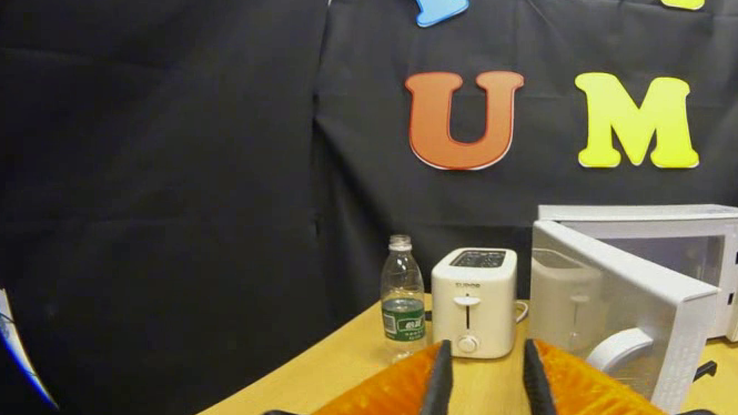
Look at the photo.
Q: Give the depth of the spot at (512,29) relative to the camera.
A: 78.5 centimetres
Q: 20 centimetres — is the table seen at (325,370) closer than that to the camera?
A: no
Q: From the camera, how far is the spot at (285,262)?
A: 82.8 centimetres
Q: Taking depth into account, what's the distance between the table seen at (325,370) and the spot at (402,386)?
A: 38.9 centimetres
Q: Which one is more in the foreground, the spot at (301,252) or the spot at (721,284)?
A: the spot at (721,284)
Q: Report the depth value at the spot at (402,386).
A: 10.9 centimetres
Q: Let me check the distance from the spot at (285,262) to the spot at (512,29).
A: 89.0 centimetres
